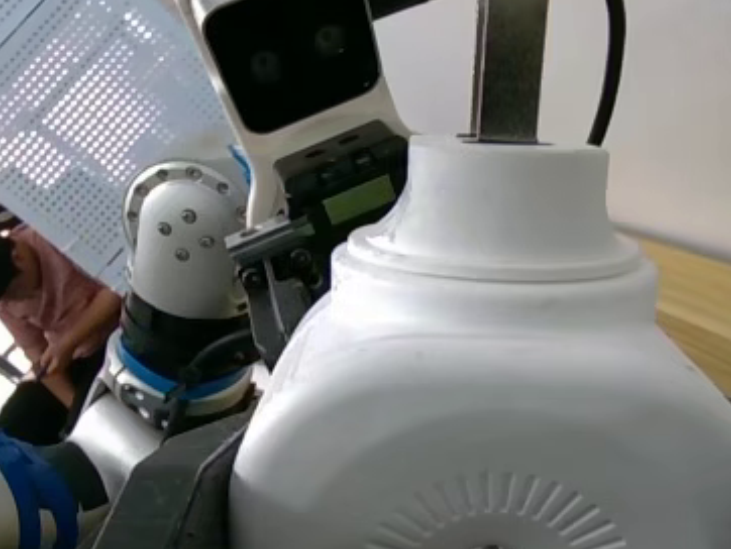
**Question:** Of point x=122, y=338 and point x=277, y=164, which is a longer way from the camera? Reply in plain English.
**Answer:** Of point x=122, y=338 and point x=277, y=164, the more remote from the camera is point x=122, y=338.

**Question:** Give me the depth of point x=546, y=334. Give it in cm. Reply in plain English.
**Answer:** Point x=546, y=334 has a depth from the camera of 7.7 cm.

**Question:** How far away does point x=85, y=59 sit from the point where this was shot, in cm? Reply in plain English.
**Answer:** From the viewpoint of this photo, point x=85, y=59 is 136.4 cm away.

**Question:** In this picture, how far from the camera is point x=392, y=386, in cm? Reply in plain English.
**Answer:** From the lens, point x=392, y=386 is about 7.5 cm away.

